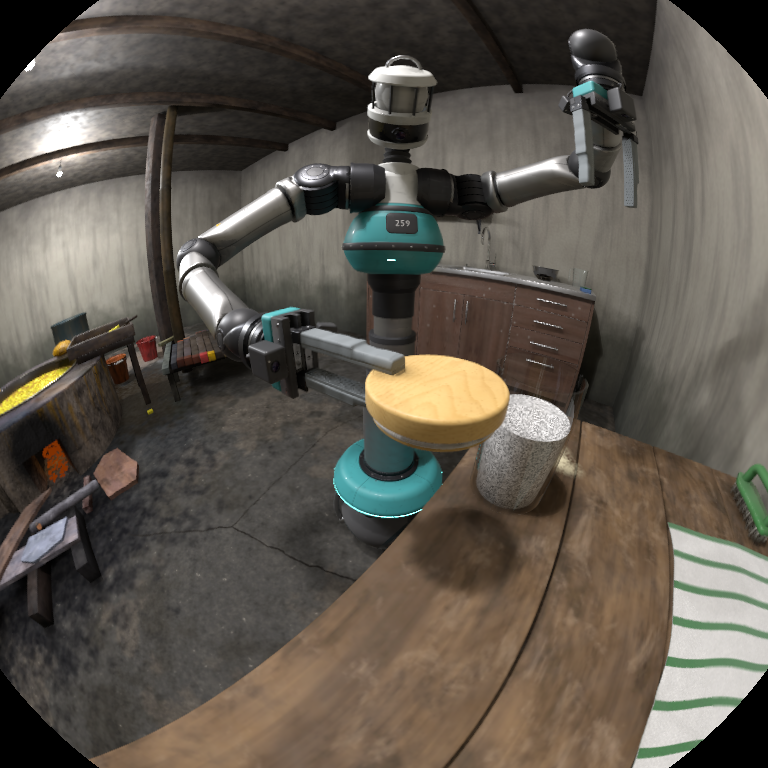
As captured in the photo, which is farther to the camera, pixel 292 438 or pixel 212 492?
pixel 292 438

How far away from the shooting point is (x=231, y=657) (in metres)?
0.53

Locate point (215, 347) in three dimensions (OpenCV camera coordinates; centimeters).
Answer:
(-136.9, -29.7, 205.6)

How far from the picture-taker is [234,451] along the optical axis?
147.9cm

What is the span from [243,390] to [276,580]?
1638mm

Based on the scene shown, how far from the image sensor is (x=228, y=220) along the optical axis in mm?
430

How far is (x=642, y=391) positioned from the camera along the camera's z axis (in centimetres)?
125.9

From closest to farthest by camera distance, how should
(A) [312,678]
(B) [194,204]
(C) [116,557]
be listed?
(A) [312,678] < (C) [116,557] < (B) [194,204]

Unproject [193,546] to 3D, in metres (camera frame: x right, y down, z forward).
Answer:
(-0.804, 0.686, 0.894)

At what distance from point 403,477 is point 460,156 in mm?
2643

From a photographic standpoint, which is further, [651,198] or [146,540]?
[651,198]

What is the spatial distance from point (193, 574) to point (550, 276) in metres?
2.65

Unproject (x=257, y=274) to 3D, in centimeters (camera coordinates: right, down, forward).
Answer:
(-220.2, -190.6, 444.2)

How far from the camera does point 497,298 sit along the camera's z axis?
178.3 centimetres

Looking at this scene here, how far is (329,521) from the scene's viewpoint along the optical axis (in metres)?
1.11

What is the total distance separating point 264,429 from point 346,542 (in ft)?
3.15

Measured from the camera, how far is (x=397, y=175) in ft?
1.61

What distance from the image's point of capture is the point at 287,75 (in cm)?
132.0

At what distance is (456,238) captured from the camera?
7.627 feet

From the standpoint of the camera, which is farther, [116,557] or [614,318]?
[614,318]

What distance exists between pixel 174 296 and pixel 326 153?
246.4cm

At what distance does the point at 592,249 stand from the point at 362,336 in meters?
2.60

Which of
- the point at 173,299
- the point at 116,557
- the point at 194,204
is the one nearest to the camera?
the point at 116,557
